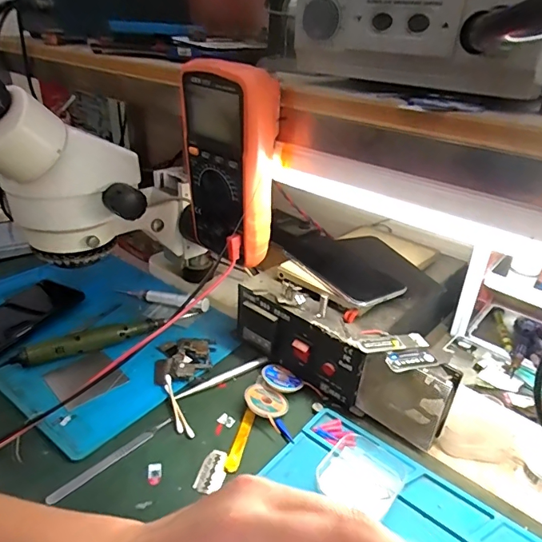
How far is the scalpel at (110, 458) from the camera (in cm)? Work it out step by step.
Opposite edges: (45, 503), (172, 419)
Actual size across the line of sight ≈ 13.7 cm
Apparent size = √((172 - 45)² + (503 - 419)²) = 152 px
Focal length ≈ 440 px
Depth = focal length · actual size / apparent size = 440 · 13.7 / 152 = 39.7 cm
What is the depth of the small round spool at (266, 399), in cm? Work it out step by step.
Opposite edges: (244, 393), (287, 412)
Actual size across the line of sight ≈ 4.9 cm
Apparent size = √((287 - 244)² + (412 - 393)²) = 47 px
Depth = focal length · actual size / apparent size = 440 · 4.9 / 47 = 45.9 cm
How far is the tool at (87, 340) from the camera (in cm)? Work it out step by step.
Opposite edges: (8, 360), (165, 322)
Actual size across the line of sight ≈ 18.6 cm
Apparent size = √((165 - 8)² + (360 - 322)²) = 162 px
Depth = focal length · actual size / apparent size = 440 · 18.6 / 162 = 50.5 cm
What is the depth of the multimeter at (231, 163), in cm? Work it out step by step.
Opposite edges: (240, 63), (240, 264)
Actual size across the line of sight ≈ 18.9 cm
Apparent size = 264 - 63 = 201 px
Depth = focal length · actual size / apparent size = 440 · 18.9 / 201 = 41.4 cm
